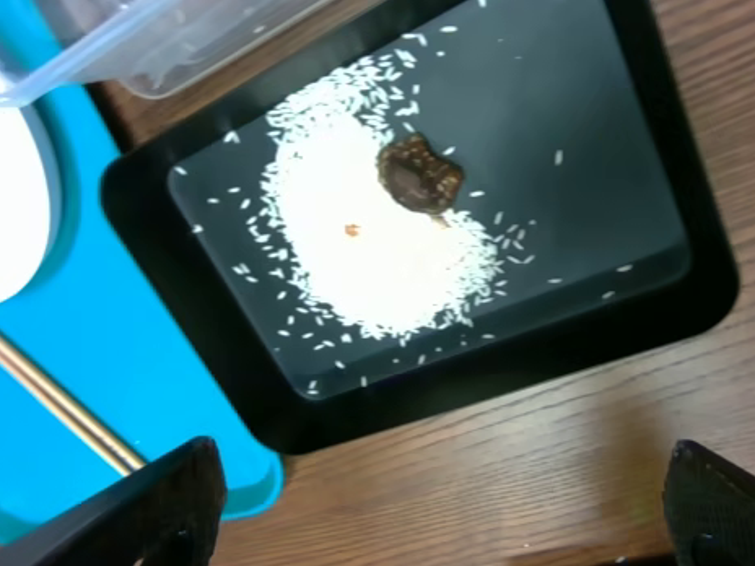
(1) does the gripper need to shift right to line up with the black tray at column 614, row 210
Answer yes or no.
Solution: yes
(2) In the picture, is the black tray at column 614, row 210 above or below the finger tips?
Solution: above
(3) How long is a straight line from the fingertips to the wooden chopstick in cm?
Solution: 39.0 cm
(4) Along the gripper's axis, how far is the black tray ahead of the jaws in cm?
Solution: 18.2 cm
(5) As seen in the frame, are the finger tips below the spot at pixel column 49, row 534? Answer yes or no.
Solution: no
